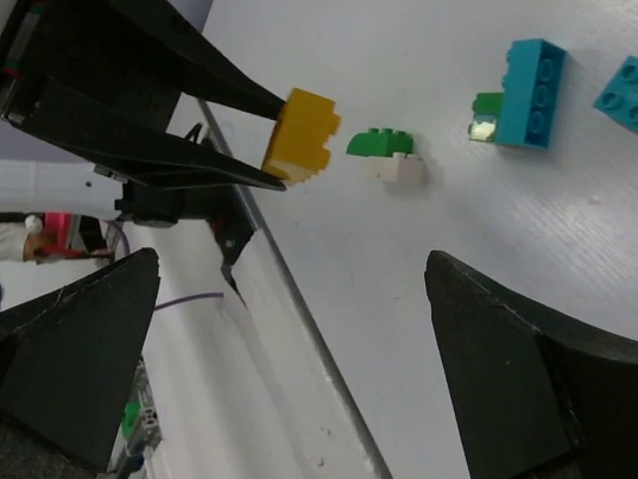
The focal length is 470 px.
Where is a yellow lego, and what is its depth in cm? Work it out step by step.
Location: (296, 156)
Endpoints: (273, 130), (324, 146)
Size in the image = √((324 − 273)² + (146 − 130)²) = 53 px
True size ≈ 2.3 cm
Distance from the camera = focal length × true size / size in the image = 470 × 2.3 / 53 = 20.4 cm
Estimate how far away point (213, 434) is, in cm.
68.8
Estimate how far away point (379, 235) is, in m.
0.418
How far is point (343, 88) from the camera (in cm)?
46.3
